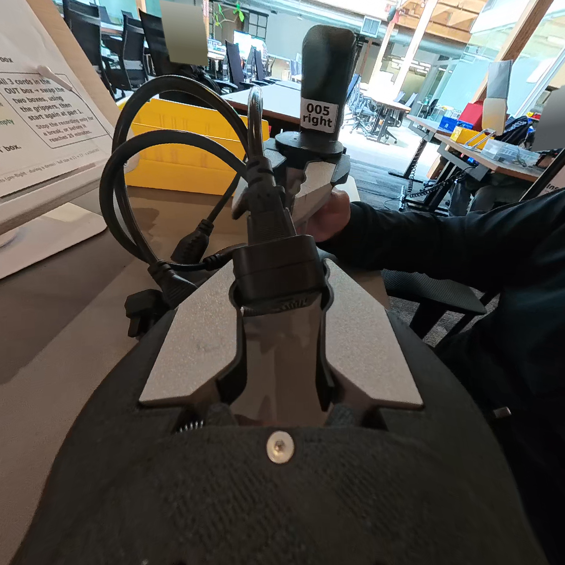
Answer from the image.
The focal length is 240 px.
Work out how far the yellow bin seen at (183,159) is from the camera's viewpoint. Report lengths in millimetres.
approx. 394 mm
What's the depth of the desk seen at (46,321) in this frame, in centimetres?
approx. 21.4 cm
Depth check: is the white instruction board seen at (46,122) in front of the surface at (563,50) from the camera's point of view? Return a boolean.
true
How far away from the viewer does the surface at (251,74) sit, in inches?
approx. 161.1 in
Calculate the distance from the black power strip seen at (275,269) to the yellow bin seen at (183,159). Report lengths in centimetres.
approx. 39.1 cm
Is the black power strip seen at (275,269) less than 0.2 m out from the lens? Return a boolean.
true
